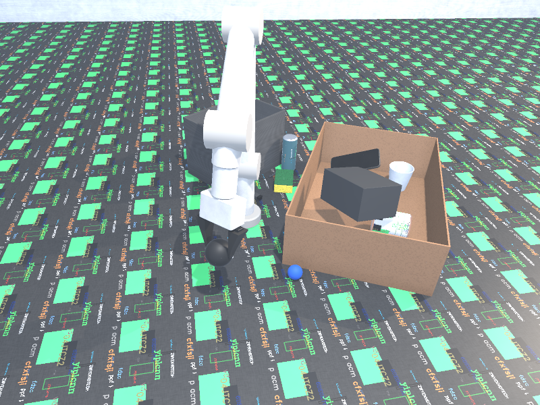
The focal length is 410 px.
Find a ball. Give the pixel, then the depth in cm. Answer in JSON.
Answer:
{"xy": [217, 252], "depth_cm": 93.4}

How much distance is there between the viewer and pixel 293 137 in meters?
1.49

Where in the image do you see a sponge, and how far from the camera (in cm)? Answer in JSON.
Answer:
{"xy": [283, 181], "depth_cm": 142.9}

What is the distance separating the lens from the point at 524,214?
137.8 centimetres

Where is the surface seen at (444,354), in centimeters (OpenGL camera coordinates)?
(39.3, -34.1, -93.2)

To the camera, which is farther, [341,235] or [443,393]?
[341,235]

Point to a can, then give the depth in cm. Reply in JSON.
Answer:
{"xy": [289, 152], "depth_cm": 150.1}

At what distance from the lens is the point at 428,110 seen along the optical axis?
2.09 m

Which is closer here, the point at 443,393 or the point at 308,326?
the point at 443,393

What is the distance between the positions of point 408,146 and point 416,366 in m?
0.83

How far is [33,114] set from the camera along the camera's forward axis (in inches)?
74.42

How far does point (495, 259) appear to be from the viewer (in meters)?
1.20

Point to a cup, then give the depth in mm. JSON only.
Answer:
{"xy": [401, 176], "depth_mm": 1415}

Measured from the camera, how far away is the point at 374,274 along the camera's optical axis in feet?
3.55

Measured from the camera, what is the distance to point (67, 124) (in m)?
1.82

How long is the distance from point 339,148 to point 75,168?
3.223 ft

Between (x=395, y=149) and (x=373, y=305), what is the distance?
679 mm

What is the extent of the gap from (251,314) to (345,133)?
80.9 centimetres

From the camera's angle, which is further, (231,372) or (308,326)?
(308,326)

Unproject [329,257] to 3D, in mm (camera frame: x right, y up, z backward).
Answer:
(158, -145, -1091)

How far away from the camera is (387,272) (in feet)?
3.50
